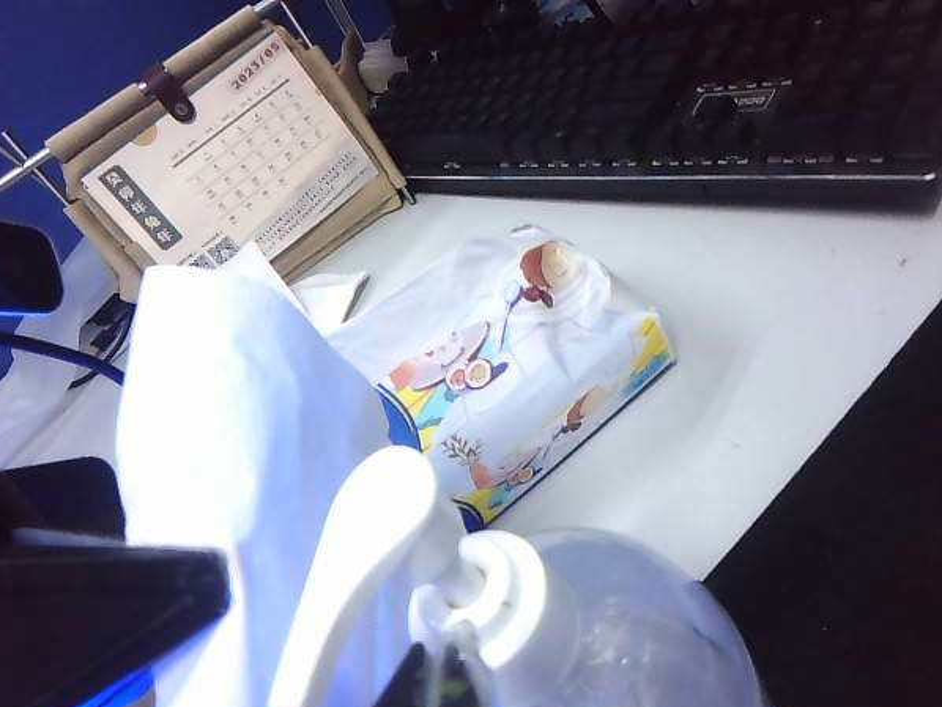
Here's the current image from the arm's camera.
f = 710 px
Laterally, the tissue dispenser lies away from the gripper tips by 8 millimetres right.
In the plane normal to the approach direction, the tool must move to align with the white switch by 10 millimetres left and 3 millimetres up.
In the end effector's own frame, reaching the black keyboard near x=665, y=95 takes a move of 93 millimetres right, 6 millimetres up and 360 millimetres forward.
In the pointing direction, the distance still to close between the jaws and the white switch is 9 millimetres.
